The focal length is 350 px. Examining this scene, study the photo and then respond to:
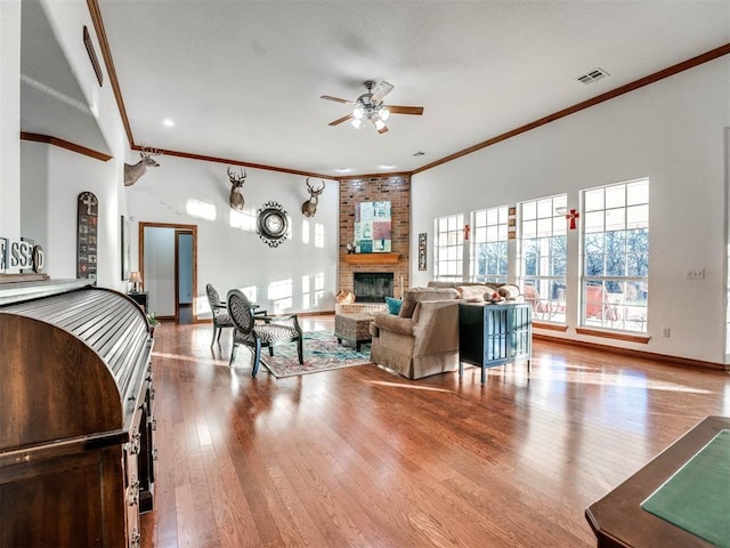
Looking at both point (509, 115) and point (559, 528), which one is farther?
point (509, 115)

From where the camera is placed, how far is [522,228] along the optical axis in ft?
19.9

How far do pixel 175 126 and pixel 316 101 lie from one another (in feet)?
8.32

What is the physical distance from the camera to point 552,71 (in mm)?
4199

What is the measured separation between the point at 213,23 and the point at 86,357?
3761 millimetres

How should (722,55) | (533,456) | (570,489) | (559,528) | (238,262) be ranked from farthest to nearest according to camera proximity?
(238,262)
(722,55)
(533,456)
(570,489)
(559,528)

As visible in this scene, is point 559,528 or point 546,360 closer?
point 559,528

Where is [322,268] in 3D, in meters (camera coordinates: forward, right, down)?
(8.76, -1.06, -0.13)

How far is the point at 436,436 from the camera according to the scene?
2.38 metres

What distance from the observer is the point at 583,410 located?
2826 mm

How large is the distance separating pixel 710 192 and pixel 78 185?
722cm

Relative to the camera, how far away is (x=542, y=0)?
306cm

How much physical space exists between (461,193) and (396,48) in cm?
391

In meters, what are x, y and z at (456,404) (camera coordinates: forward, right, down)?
(2.95, 0.77, 1.09)

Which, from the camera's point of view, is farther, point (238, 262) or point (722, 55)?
point (238, 262)

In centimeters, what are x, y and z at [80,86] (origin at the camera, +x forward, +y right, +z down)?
(280, -226, -149)

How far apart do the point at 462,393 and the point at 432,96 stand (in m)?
3.84

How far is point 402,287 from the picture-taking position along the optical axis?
8.51 metres

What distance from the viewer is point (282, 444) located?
7.46ft

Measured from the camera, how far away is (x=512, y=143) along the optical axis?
6.13m

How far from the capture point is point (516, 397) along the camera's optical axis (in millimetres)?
3109

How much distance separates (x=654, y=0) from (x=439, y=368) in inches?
153

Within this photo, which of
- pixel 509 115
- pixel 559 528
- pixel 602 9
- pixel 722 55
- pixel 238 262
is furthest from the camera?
pixel 238 262
